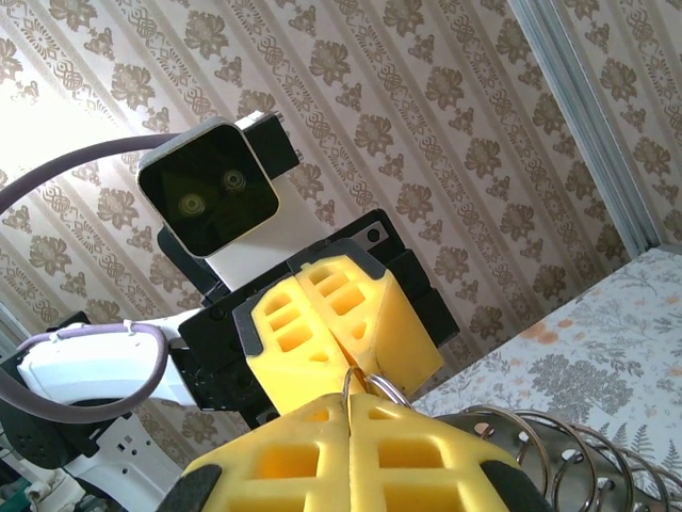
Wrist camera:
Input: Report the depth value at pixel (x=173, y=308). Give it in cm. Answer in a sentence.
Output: Pixel (x=173, y=308) sits 73.4 centimetres from the camera.
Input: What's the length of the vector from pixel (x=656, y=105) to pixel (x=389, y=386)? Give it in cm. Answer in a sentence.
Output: Taking depth into account, pixel (x=656, y=105) and pixel (x=389, y=386) are 70.1 centimetres apart.
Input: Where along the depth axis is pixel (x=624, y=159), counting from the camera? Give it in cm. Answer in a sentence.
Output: Relative to the camera, pixel (x=624, y=159) sits at a depth of 70.9 centimetres.
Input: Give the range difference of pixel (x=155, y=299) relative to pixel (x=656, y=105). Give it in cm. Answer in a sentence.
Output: Pixel (x=155, y=299) is more remote from the camera than pixel (x=656, y=105) by 13.8 centimetres.
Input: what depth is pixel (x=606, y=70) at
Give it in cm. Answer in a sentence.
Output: Pixel (x=606, y=70) sits 63.2 centimetres from the camera.
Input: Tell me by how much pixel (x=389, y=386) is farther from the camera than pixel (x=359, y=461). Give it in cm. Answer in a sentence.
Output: Pixel (x=389, y=386) is farther from the camera than pixel (x=359, y=461) by 3.6 centimetres.
